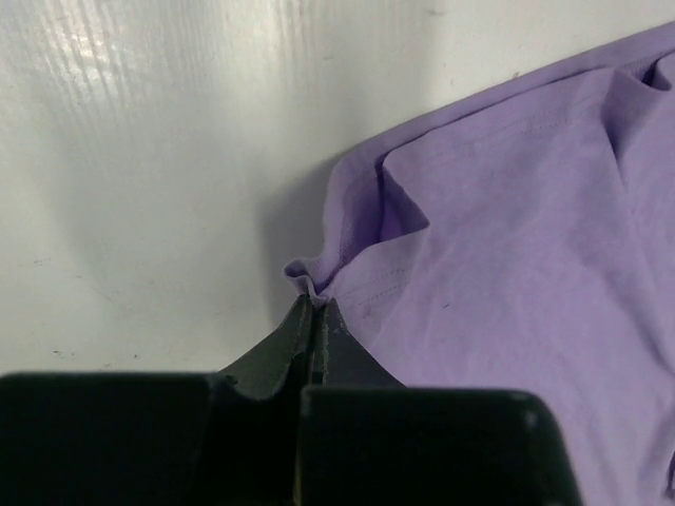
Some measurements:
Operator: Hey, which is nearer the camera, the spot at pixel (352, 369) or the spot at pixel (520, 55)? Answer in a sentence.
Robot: I'd say the spot at pixel (352, 369).
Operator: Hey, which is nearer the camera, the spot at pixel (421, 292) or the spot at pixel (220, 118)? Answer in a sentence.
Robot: I'd say the spot at pixel (220, 118).
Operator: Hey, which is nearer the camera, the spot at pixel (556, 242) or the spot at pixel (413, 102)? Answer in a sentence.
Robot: I'd say the spot at pixel (413, 102).
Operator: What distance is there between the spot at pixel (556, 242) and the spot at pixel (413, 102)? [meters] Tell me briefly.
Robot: Around 0.134m, point to point.
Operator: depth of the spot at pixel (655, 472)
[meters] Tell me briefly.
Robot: Roughly 0.459m from the viewpoint.
